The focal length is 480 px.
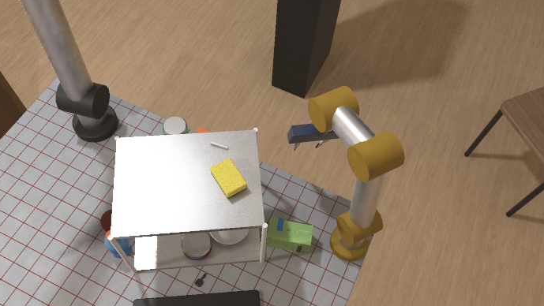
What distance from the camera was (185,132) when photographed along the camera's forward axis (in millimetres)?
1464

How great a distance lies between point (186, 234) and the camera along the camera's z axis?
135.3cm

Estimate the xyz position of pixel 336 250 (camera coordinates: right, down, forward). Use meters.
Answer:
(0.184, 0.277, 1.366)

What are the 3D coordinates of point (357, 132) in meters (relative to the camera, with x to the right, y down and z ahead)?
(0.186, -0.044, 1.048)

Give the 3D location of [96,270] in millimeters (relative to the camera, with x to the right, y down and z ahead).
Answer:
(-488, 329, 1340)

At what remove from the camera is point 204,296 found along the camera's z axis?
1.307 meters

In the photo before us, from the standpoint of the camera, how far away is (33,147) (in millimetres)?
1525

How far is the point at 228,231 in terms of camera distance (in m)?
1.395

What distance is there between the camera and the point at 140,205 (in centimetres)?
114.2

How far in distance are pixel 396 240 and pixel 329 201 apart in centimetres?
103.2

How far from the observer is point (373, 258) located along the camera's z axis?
231.7cm

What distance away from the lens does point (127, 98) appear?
2.716 metres

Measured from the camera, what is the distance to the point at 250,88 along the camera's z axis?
278.8 cm
